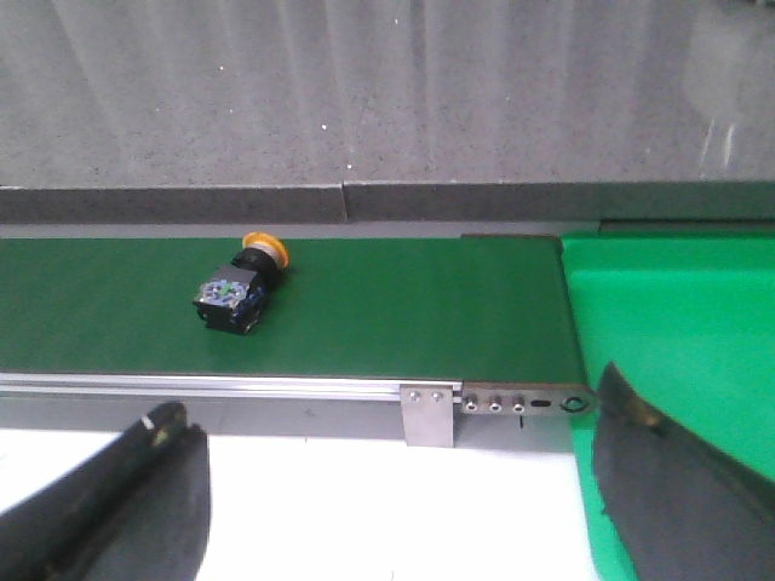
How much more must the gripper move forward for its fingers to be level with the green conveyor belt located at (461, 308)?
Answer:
around 29.2 centimeters
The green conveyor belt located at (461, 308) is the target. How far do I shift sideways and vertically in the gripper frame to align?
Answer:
right: 5.1 centimeters / down: 9.9 centimeters
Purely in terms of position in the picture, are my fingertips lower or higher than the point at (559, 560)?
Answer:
higher
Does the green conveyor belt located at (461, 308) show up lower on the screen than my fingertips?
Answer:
no
